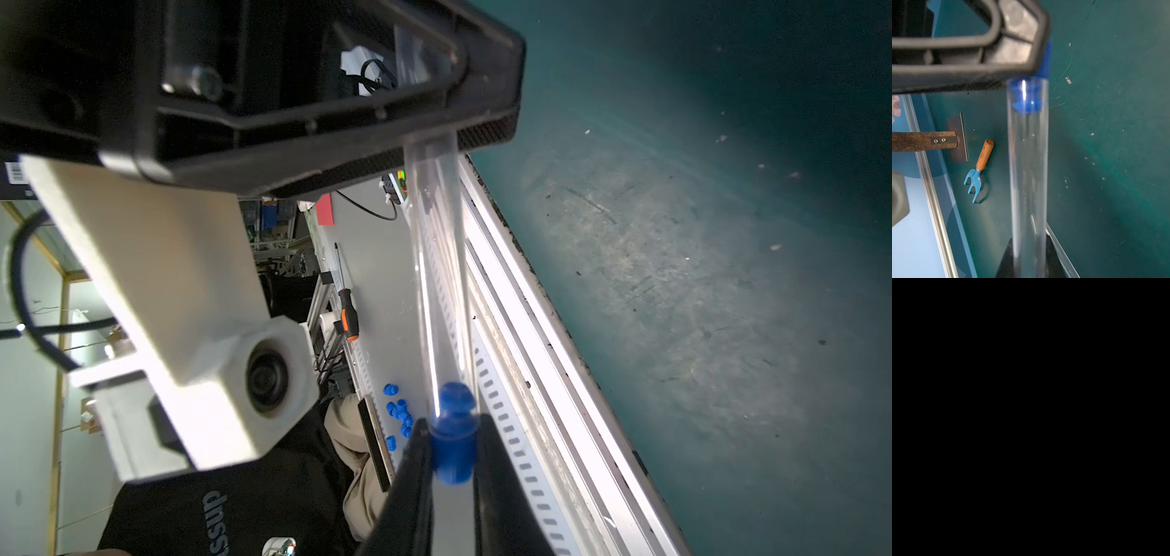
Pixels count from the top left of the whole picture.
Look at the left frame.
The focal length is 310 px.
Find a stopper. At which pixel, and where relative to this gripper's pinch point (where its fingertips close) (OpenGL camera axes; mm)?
[454,448], offset (1, 6, 16)

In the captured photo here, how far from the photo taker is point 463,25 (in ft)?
0.229

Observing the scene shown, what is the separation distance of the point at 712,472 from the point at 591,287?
4.57 inches

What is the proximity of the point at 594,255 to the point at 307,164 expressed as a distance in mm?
200

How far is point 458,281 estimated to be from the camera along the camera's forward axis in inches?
3.25

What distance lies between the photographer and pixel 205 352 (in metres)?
0.080

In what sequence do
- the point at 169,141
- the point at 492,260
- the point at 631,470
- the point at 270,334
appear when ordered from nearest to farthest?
the point at 169,141 → the point at 270,334 → the point at 631,470 → the point at 492,260

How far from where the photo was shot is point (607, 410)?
227mm

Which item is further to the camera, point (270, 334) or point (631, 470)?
point (631, 470)

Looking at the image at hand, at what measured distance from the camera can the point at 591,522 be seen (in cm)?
24.7

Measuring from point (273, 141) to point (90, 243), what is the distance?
0.047 metres

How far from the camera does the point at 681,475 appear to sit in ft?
0.630

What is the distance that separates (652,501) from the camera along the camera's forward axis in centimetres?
20.9

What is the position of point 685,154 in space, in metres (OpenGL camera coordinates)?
(0.129, 0.053, -0.170)

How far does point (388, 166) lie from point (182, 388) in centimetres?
7.4

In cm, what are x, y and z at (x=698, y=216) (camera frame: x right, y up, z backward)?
(13.6, 2.2, -16.9)

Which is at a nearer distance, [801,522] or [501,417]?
[801,522]

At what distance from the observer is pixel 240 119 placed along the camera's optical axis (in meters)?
0.066
